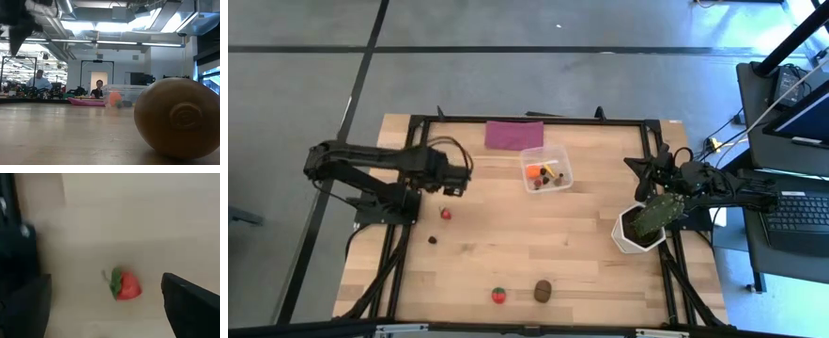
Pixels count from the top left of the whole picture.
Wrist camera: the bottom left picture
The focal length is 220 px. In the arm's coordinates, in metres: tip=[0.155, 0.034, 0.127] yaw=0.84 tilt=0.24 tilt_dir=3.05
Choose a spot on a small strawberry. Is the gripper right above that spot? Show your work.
Small strawberry: pixel (125, 285)
Where the gripper would land: (108, 241)
Offset right in the image ~ 0.019 m
Offset up in the image ~ -0.042 m
Image right, in the arm's axes = (cos(yaw), sin(yaw)) = (cos(0.84), sin(0.84)) = (0.667, 0.745)
Image up, in the arm's axes = (-sin(yaw), cos(yaw)) = (-0.745, 0.667)
Move = offset right * image right + offset up * image up = 0.019 * (0.667, 0.745) + (-0.042) * (-0.745, 0.667) = (0.044, -0.014) m
Goal = tip + move = (0.155, 0.034) + (0.044, -0.014) = (0.199, 0.020) m
Distance to move = sqrt(0.044**2 + (-0.014)**2) = 0.046 m
Lined up (within 0.02 m)? 0.046 >= 0.02, so no
